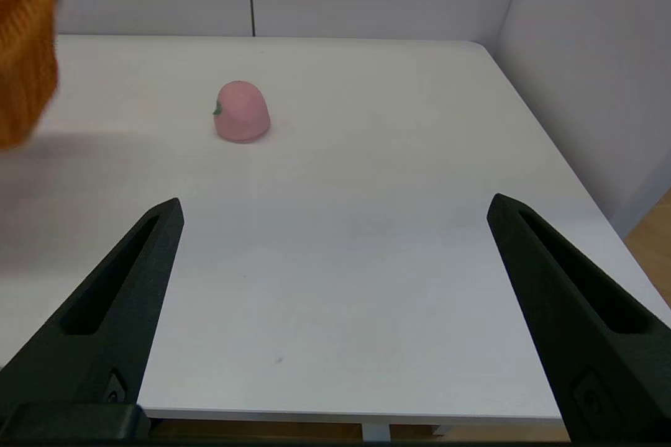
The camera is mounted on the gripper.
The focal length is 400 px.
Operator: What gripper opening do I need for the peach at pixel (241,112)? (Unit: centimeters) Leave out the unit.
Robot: 6.2
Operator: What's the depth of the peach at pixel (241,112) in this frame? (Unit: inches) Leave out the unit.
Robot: 17.2
